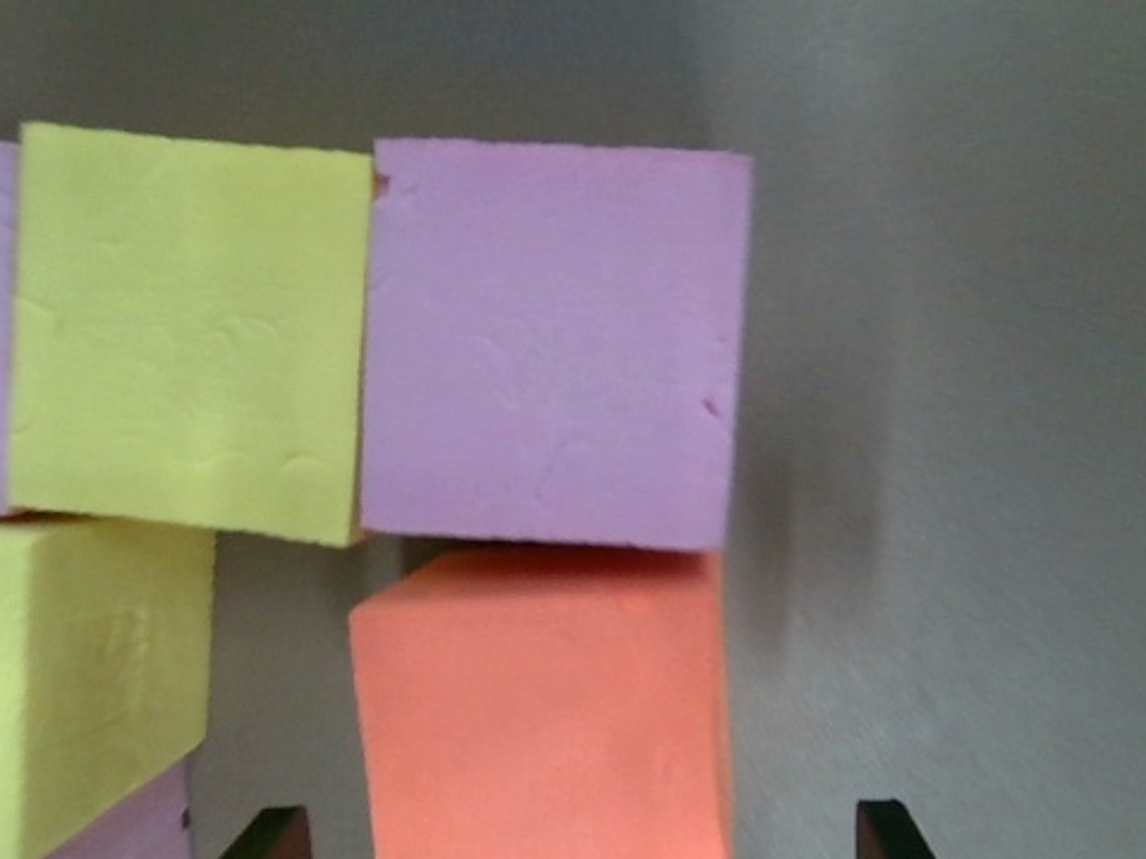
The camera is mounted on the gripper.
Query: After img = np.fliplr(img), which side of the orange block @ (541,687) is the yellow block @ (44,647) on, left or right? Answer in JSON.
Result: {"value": "right"}
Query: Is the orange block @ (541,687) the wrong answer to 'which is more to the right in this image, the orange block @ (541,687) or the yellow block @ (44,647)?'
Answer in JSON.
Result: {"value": "no"}
